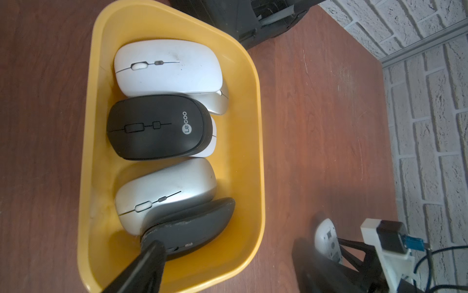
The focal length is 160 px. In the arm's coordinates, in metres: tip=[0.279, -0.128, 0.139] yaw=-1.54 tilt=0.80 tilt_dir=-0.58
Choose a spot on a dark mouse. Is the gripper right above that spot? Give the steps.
Dark mouse: at (195, 226)
Where the gripper would land: (190, 217)
Error right in the picture ≈ 0.007 m
Error up in the picture ≈ -0.008 m
Picture right, in the arm's axes = (cos(yaw), sin(yaw)) = (cos(-1.54), sin(-1.54)) = (0.031, -1.000)
Picture up, in the arm's axes = (-sin(yaw), cos(yaw)) = (1.000, 0.031)
Move = error right × picture right + error up × picture up = 0.007 × (0.031, -1.000) + (-0.008) × (1.000, 0.031) = (-0.008, -0.007) m
Target = tip + move = (0.279, -0.128) + (-0.008, -0.007) = (0.271, -0.135) m
Length of the move = √((-0.008)² + (-0.007)²) = 0.011 m
Lined up (within 0.02 m)? 0.011 < 0.02, so yes
